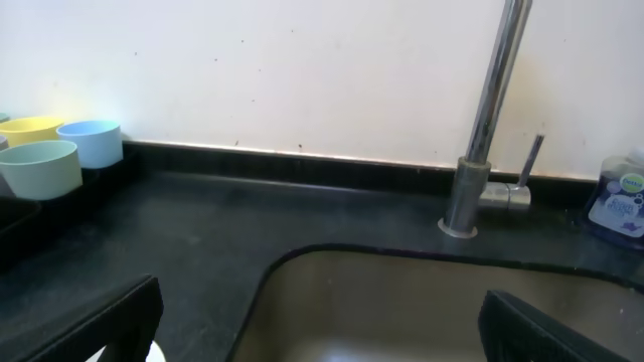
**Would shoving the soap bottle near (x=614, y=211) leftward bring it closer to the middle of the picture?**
yes

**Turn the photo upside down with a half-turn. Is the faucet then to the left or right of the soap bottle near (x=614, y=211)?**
right

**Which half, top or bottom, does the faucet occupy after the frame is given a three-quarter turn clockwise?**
top

